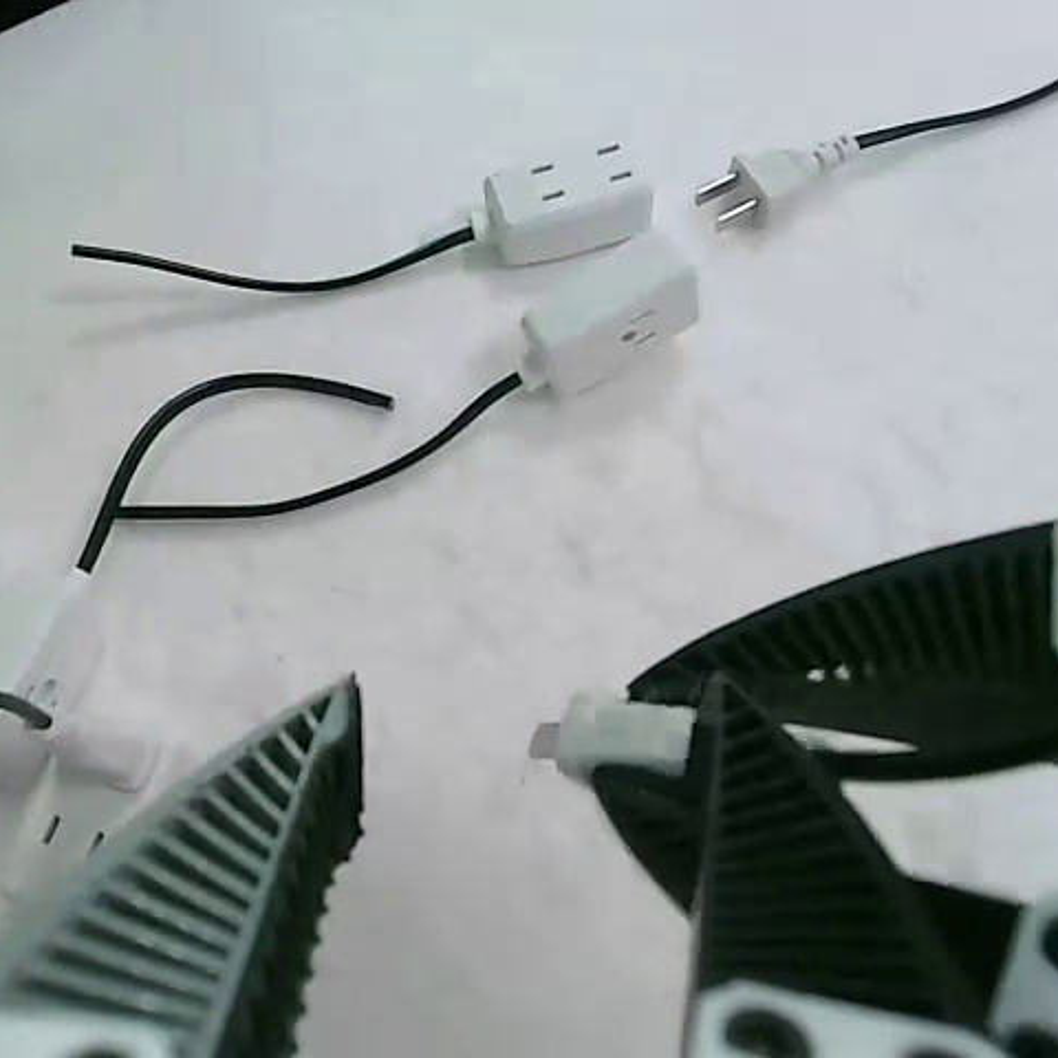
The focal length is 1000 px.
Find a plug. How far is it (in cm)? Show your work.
Pixel: (567, 203)
Endpoints: (475, 230), (647, 181)
Apparent size = √((647 - 475)² + (230 - 181)²) = 179 px
Actual size ≈ 5.0 cm
Depth = focal length · actual size / apparent size = 1000 · 5.0 / 179 = 27.9 cm
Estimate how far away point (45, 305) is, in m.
0.29
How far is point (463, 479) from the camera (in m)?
0.26
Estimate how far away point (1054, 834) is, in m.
0.22
